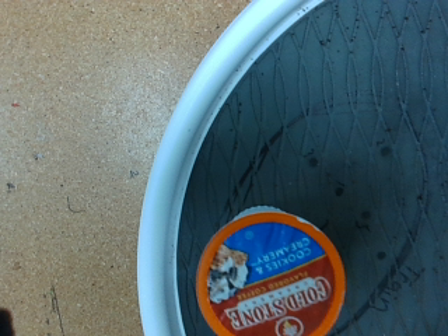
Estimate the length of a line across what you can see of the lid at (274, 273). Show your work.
Actual size ≈ 4.9 cm
Edge pixels: (198, 273), (343, 273)
Size in pixels = 343 - 198 = 145 px
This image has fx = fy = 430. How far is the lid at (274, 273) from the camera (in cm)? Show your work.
Depth = focal length × actual size / size in pixels = 430 × 4.9 / 145 = 14.5 cm
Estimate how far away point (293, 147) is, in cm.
18.4
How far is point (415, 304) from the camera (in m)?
0.190
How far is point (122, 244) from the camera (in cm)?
37.8
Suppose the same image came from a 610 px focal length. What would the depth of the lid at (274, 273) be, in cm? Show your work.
Depth = focal length × actual size / size in pixels = 610 × 4.9 / 145 = 20.6 cm
